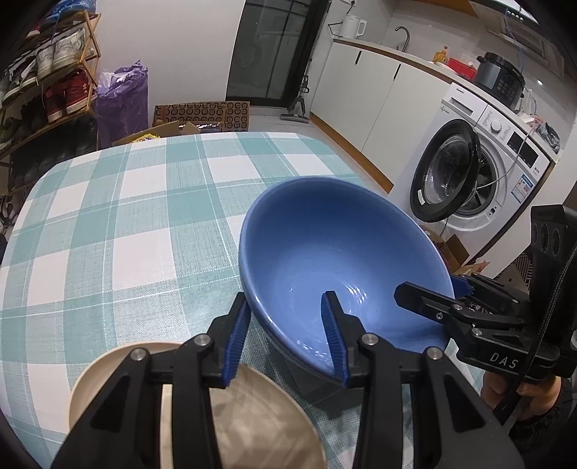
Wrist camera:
Find the depth of the checked tablecloth located at column 119, row 216. Use a full sentence.

From the look of it, the checked tablecloth located at column 119, row 216 is 9 in from the camera.

In this picture, how far from the camera is pixel column 265, row 55? Use a full sentence.

Pixel column 265, row 55 sits 51 in from the camera.

Looking at this photo, is pixel column 269, row 277 or pixel column 171, row 261 farther from where the picture was taken? Use a full sentence.

Checking pixel column 269, row 277 against pixel column 171, row 261, the farther from the camera turns out to be pixel column 171, row 261.

am i right that pixel column 139, row 304 is further from camera than pixel column 180, row 96
(Y/N)

N

